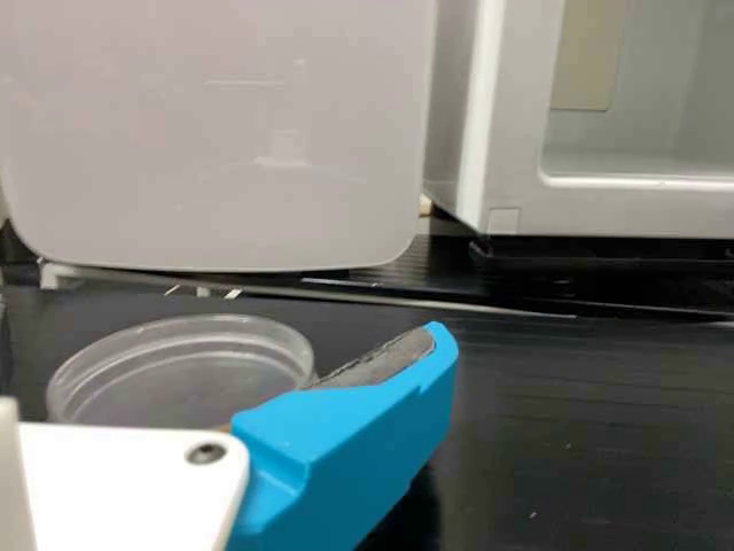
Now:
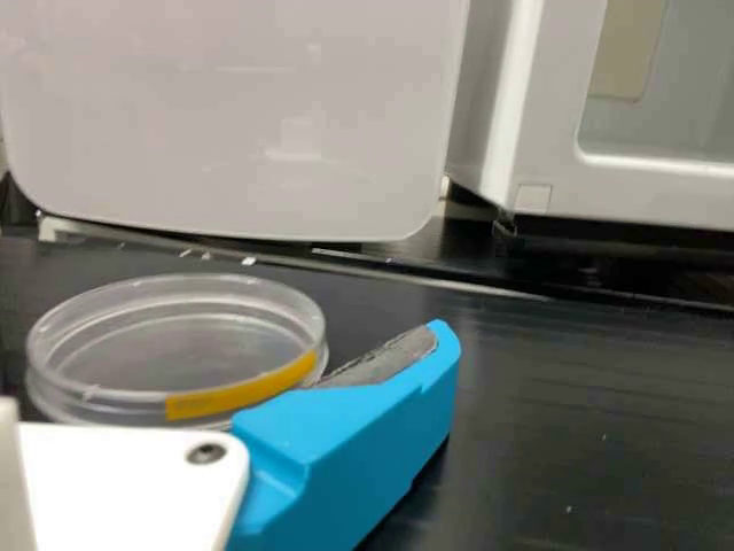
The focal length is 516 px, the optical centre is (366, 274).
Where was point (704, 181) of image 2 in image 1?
[661, 195]
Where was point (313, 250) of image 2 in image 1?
[303, 280]
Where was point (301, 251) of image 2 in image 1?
[291, 282]
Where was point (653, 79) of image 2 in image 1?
[617, 93]
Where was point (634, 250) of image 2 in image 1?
[601, 263]
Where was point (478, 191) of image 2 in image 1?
[454, 212]
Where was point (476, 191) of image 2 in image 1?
[452, 211]
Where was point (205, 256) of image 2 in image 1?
[202, 292]
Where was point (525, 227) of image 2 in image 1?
[499, 248]
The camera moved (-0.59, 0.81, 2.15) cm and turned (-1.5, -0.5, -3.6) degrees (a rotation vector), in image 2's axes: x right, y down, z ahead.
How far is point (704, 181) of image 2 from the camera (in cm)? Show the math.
Same point in image 1: (661, 195)
Lens distortion: small
Without the rotation = (661, 195) rotated by (1.5, 0.5, 3.6) degrees = (673, 200)
Parallax in x = 673 - 704 = -31 px
Pixels from centre = 673 - 366 = 307 px
Depth = (focal length * move right - pixels from centre * move ahead) / parallax = (516 * (-0.59) - 307 * 2.15) / (-31) = (-304.44 - 660.05) / (-31) = -964.49 / (-31) = 31.1 cm
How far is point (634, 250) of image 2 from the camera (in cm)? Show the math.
Same point in image 1: (601, 263)
Lens distortion: small
Without the rotation = (601, 263) rotated by (1.5, 0.5, 3.6) degrees = (607, 264)
Parallax in x = 607 - 634 = -27 px
Pixels from centre = 607 - 366 = 241 px
Depth = (focal length * move right - pixels from centre * move ahead) / parallax = (516 * (-0.59) - 241 * 2.15) / (-27) = (-304.44 - 518.15) / (-27) = -822.59 / (-27) = 30.5 cm
